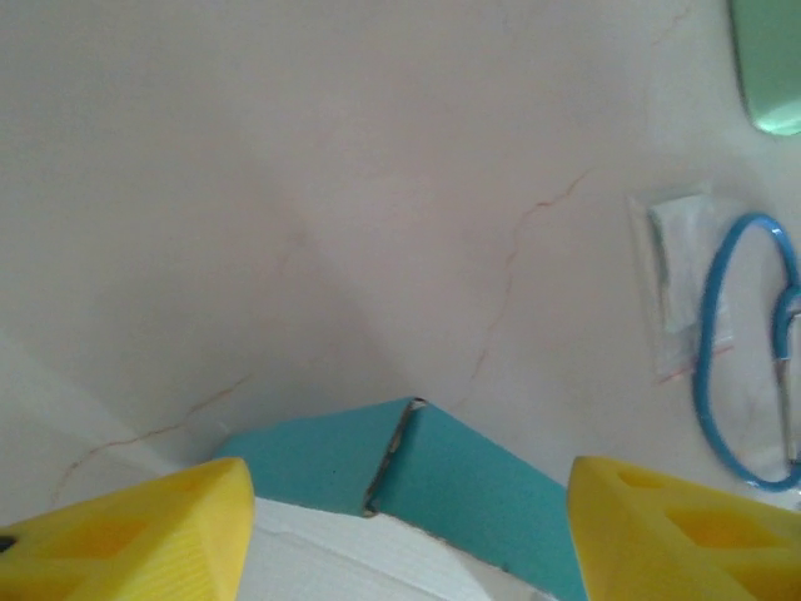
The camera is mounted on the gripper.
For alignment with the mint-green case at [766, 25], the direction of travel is right.
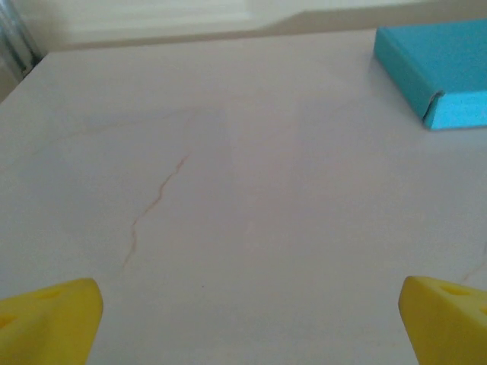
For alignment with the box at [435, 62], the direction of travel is right.
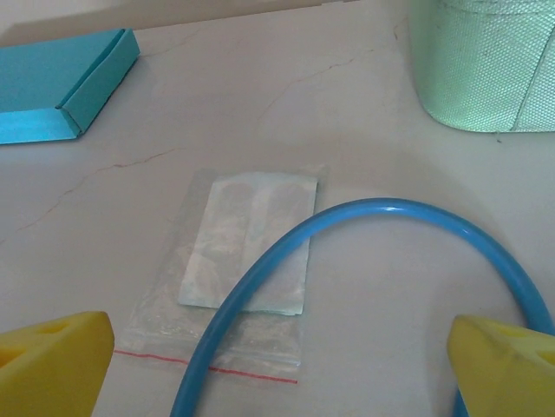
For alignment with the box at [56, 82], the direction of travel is left.
